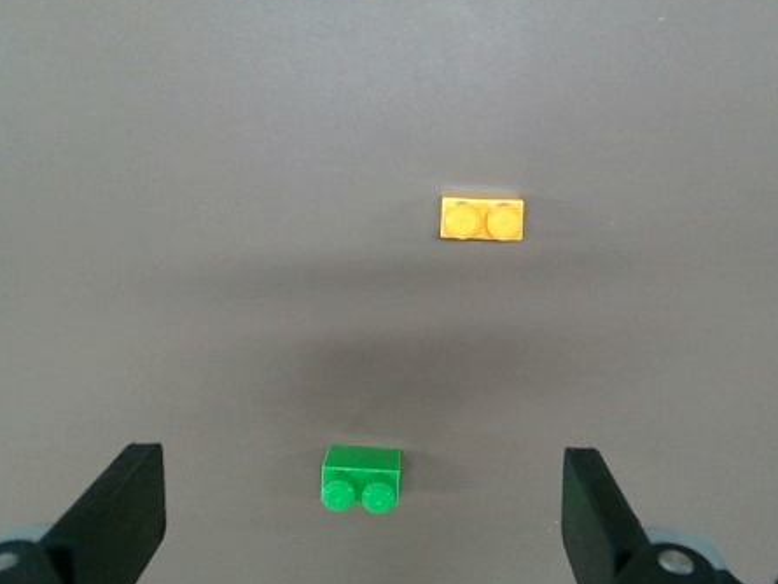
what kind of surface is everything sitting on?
a plain, flat grey surface

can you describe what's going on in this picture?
two small toy bricks, one yellow and one green, sit apart from each other on a plain surface. the black fingers of an open gripper come in from the bottom corners, and nothing is being held.

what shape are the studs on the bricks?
round

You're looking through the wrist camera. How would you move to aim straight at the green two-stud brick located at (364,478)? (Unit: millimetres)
left by 27, down by 189

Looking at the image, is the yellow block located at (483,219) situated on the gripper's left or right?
right

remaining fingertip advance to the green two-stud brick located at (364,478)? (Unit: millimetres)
366

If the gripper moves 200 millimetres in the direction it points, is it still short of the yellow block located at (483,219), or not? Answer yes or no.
yes

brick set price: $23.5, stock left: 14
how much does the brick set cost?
$23.5

